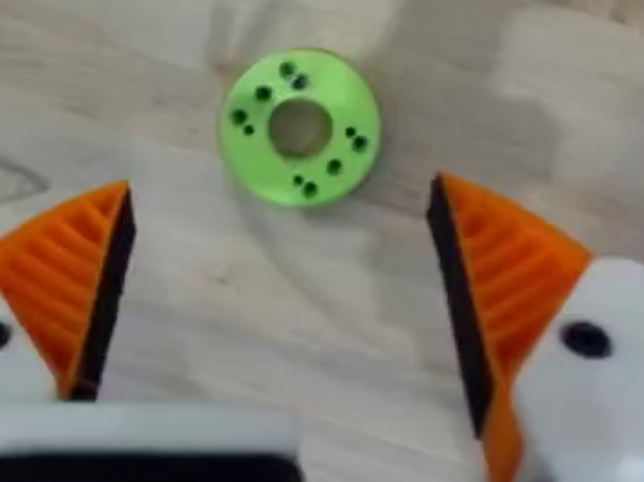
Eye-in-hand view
> What does the green disc measure across, in metres?
0.089
